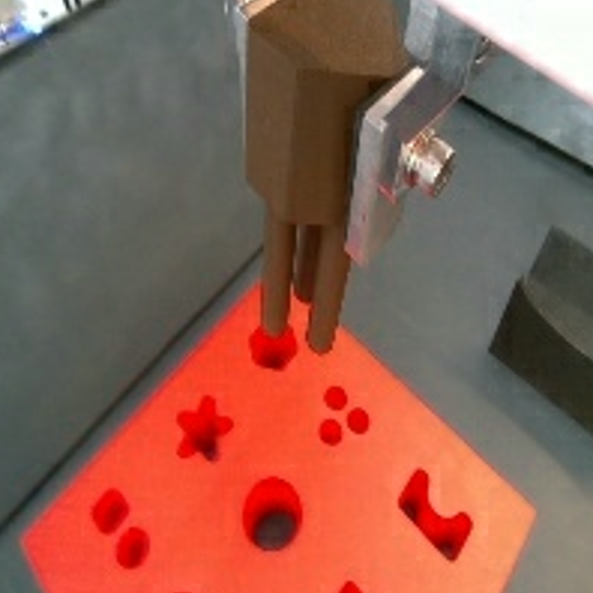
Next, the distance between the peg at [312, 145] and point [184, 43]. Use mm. roughly 332 millimetres
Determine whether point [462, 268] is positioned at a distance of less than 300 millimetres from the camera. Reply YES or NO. NO
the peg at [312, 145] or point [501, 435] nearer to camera the peg at [312, 145]
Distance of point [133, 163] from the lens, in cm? roughly 39.3 centimetres
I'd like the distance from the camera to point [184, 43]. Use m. roughly 0.417 metres
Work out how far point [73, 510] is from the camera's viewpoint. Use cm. roughly 30.2 centimetres
